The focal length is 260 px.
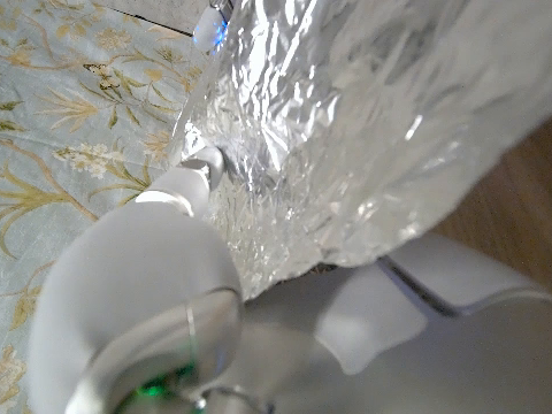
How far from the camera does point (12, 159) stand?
15.54 inches

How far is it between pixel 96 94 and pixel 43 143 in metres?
0.160

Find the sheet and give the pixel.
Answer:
[388, 128]

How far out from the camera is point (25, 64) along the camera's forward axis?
502mm

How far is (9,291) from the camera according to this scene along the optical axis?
1.030ft

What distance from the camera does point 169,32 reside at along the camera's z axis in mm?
734

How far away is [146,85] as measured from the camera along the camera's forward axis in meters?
0.611

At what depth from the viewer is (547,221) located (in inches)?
5.51

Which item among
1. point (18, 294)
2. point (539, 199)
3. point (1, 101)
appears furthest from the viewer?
point (1, 101)

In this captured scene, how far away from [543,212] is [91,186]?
1.797ft

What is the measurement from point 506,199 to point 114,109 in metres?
0.641

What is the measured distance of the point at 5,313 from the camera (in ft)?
0.991

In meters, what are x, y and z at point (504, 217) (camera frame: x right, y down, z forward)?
(0.135, 0.006, 0.157)

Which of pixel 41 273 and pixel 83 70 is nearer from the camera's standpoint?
pixel 41 273

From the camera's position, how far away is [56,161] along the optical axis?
42.7cm

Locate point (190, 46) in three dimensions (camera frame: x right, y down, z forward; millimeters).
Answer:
(-248, -424, 740)

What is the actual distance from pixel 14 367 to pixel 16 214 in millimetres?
193

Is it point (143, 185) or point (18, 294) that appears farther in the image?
point (143, 185)
